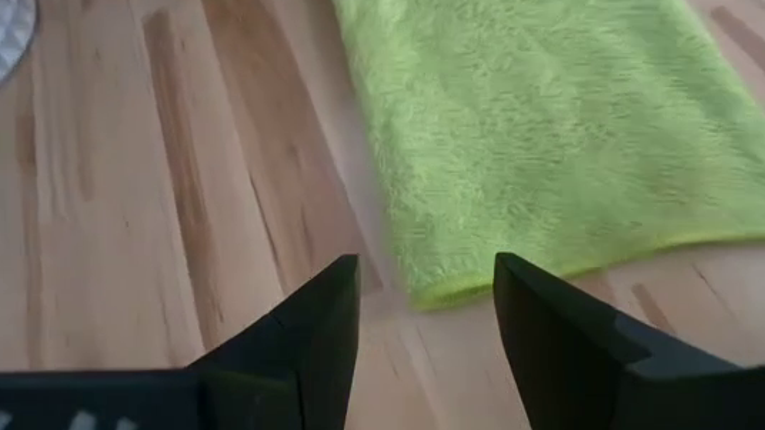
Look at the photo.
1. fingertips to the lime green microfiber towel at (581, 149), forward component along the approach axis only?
About 10 centimeters along the axis.
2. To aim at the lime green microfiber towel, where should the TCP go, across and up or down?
Slide 7 centimeters to the right and 0 centimeters up.
